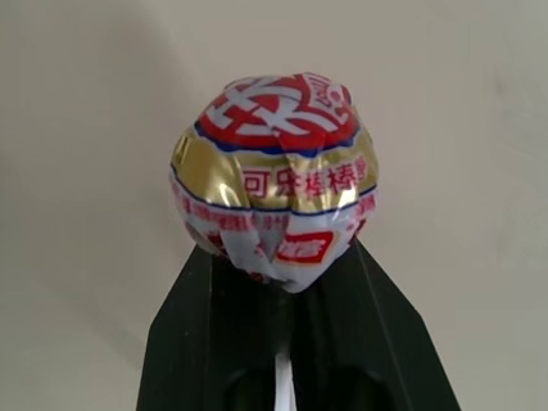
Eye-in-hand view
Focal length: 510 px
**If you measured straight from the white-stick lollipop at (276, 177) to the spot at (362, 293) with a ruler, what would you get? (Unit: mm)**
21 millimetres

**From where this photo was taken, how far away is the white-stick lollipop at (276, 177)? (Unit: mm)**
64 millimetres

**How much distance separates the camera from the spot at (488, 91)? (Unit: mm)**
147 millimetres

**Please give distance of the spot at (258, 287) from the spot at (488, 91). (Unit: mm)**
109 millimetres

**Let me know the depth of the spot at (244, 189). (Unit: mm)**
65 millimetres

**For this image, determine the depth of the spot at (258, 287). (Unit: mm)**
71 millimetres

